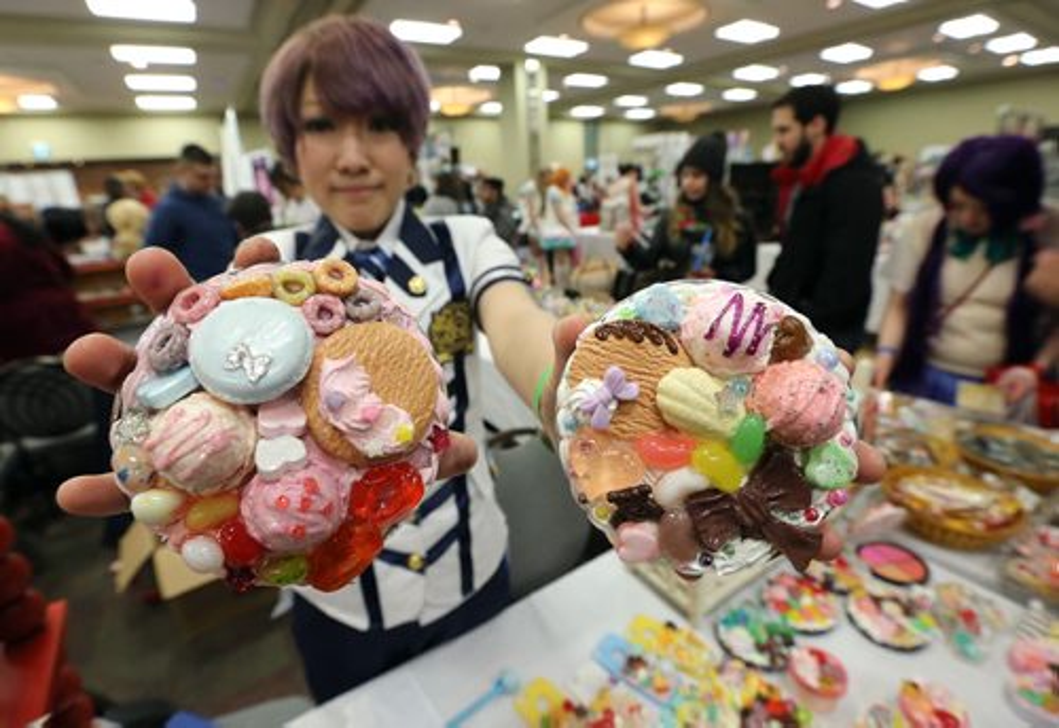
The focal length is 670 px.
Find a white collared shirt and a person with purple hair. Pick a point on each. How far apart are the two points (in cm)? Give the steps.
White collared shirt: pixel (435, 525), depth ≈ 85.0 cm
Person with purple hair: pixel (441, 282), depth ≈ 84.0 cm
Offset across the image ≈ 30.7 cm
Depth offset = 85.0 - 84.0 = 1.0 cm
Distance = √(offset across the image² + depth offset²) = √(30.7² + 1.0²) = 30.7 cm
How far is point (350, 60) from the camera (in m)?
0.716
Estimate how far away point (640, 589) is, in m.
0.972
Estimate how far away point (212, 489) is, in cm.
45.6
